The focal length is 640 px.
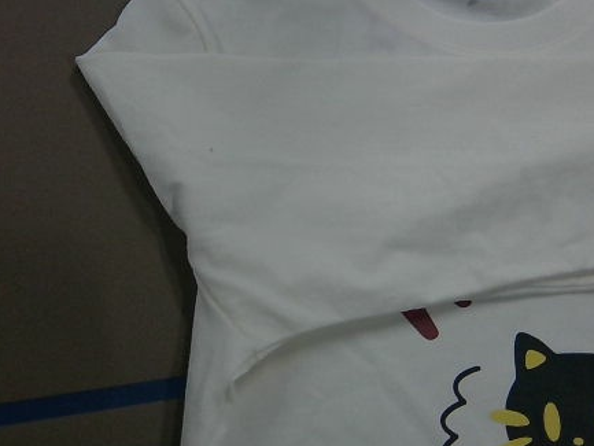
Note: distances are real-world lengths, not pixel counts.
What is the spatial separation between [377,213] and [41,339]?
7.15 inches

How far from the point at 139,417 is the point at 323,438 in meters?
0.088

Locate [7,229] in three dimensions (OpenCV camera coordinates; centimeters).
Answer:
(-14.1, 0.3, 30.3)

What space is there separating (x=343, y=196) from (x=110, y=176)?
12.3 centimetres

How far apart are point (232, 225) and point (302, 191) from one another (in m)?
0.043

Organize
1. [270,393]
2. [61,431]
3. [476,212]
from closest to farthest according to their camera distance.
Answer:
[61,431]
[270,393]
[476,212]

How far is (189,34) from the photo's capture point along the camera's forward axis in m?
0.353

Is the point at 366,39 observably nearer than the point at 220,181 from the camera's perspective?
No

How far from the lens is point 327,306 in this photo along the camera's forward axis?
1.068 feet

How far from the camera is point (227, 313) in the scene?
31.3 cm

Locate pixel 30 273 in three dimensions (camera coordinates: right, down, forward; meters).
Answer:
(-0.128, 0.024, 0.300)

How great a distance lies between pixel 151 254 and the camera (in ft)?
1.035

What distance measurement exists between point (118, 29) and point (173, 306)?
0.156 meters

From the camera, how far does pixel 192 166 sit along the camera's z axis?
33.1cm

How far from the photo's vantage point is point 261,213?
33.2 centimetres

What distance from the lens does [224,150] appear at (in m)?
0.338

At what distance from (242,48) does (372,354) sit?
0.596ft

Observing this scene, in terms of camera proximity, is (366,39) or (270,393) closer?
(270,393)

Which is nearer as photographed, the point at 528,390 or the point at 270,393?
the point at 270,393

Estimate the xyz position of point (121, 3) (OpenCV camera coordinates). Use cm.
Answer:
(-9.8, -12.2, 35.0)

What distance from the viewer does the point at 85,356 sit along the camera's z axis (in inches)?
11.62

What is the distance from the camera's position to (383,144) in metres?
0.361

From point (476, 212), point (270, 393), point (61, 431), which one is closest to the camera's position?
point (61, 431)
